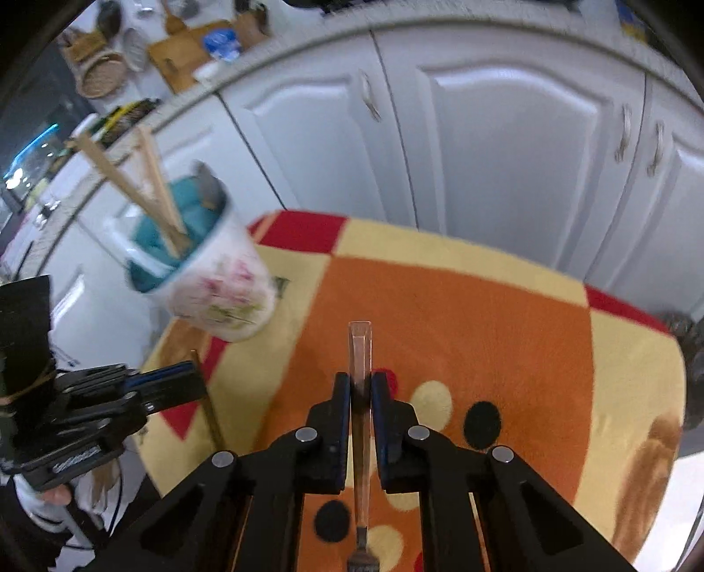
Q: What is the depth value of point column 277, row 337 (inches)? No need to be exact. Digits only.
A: 10
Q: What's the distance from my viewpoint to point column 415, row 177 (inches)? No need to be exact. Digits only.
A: 20
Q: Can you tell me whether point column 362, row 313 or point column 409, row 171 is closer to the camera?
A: point column 362, row 313
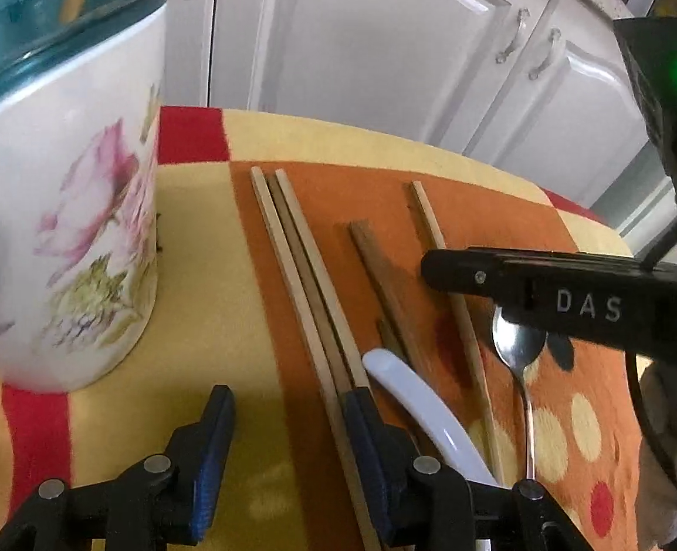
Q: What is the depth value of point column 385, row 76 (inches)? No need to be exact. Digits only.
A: 19
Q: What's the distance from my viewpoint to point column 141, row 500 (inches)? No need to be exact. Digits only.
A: 2
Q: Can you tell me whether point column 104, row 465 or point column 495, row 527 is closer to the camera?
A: point column 495, row 527
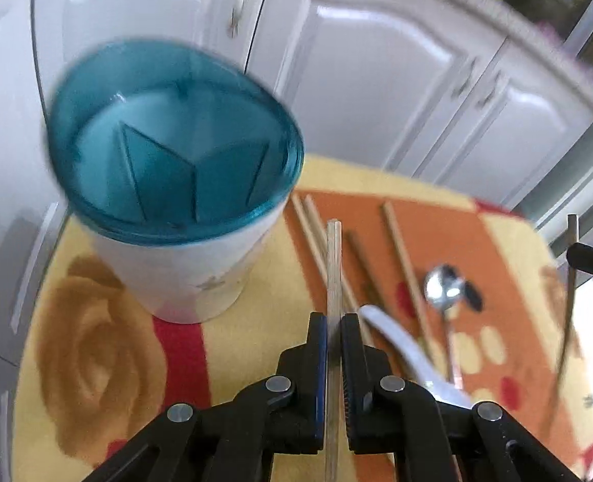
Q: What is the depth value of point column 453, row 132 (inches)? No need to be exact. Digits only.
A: 25
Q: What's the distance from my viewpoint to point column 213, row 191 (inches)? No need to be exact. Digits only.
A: 7
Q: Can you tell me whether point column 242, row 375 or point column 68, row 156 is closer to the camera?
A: point column 68, row 156
